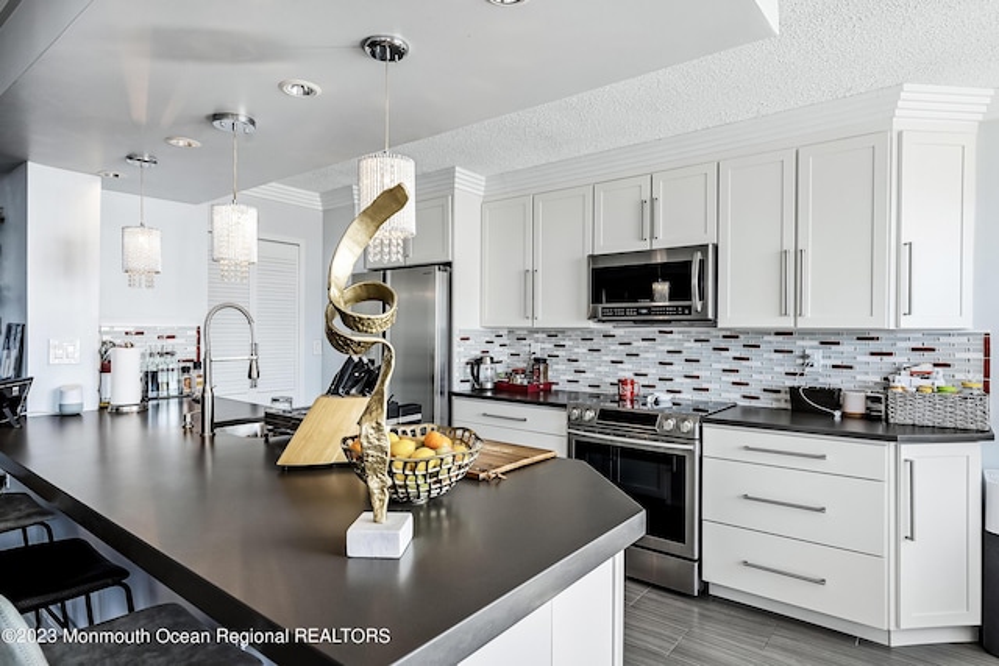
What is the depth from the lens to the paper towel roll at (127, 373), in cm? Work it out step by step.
Edge pixels: (126, 346), (126, 407)
Actual span across the view ~ 29.9 cm
Span in the image = 407 - 346 = 61 px
Focal length ~ 580 px
Distance from the camera = focal length * actual span / span in the image = 580 * 29.9 / 61 = 284.3 cm
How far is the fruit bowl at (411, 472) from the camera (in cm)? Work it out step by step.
Edge pixels: (351, 467), (482, 441)
Actual span across the view ~ 29.2 cm
Span in the image = sqrt((482 - 351)**2 + (467 - 441)**2) = 134 px
Distance from the camera = focal length * actual span / span in the image = 580 * 29.2 / 134 = 126.4 cm
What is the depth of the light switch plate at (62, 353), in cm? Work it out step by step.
Edge pixels: (48, 352), (80, 352)
Actual span across the view ~ 15.9 cm
Span in the image = 80 - 48 = 32 px
Distance from the camera = focal length * actual span / span in the image = 580 * 15.9 / 32 = 288.2 cm
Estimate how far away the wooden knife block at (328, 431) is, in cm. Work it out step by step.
Edge pixels: (276, 464), (368, 398)
Actual span across the view ~ 32.9 cm
Span in the image = sqrt((368 - 276)**2 + (464 - 398)**2) = 113 px
Distance from the camera = focal length * actual span / span in the image = 580 * 32.9 / 113 = 168.9 cm
